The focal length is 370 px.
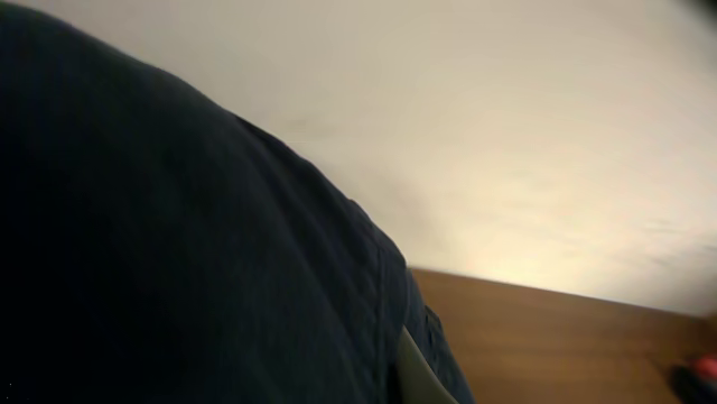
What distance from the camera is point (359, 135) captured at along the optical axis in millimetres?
338

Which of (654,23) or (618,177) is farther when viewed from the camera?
(618,177)

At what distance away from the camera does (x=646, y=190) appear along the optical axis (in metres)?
0.46

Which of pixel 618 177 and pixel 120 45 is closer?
pixel 120 45

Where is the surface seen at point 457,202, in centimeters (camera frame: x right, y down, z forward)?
(11.5, 0.0, 43.1)

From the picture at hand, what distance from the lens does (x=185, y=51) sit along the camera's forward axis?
260mm

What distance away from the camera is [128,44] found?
252mm

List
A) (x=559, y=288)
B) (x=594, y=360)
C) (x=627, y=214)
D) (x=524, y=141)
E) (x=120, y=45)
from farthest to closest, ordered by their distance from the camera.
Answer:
(x=559, y=288) → (x=594, y=360) → (x=627, y=214) → (x=524, y=141) → (x=120, y=45)

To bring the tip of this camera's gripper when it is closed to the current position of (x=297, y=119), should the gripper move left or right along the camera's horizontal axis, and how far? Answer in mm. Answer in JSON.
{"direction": "left", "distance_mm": 54}

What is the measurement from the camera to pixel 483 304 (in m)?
0.54

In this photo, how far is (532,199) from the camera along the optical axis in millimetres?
447

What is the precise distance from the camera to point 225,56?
0.27 metres

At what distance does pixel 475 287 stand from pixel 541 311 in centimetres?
13.4

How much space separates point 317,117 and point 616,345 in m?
0.66

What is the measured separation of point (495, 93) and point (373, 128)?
11.2 cm

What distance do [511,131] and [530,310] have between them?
1.137 ft

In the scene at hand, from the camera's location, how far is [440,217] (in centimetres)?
45.0

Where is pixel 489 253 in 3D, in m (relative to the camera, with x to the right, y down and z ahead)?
(0.187, 0.073, 0.528)

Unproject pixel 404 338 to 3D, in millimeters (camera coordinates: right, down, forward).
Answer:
(9, 29, 77)

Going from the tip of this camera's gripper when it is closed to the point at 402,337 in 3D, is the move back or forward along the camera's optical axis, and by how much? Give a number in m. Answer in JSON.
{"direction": "back", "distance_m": 0.018}

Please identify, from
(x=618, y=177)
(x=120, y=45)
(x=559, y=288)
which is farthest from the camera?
(x=559, y=288)

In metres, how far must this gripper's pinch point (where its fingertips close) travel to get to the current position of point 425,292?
0.42

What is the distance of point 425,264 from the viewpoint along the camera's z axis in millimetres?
528

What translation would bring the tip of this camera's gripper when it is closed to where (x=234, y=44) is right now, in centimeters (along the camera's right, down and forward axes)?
(-9.0, -14.8, 16.6)

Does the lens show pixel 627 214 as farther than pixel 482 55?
Yes

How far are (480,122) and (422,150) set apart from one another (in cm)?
6.0

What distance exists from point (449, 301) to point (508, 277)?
143 millimetres
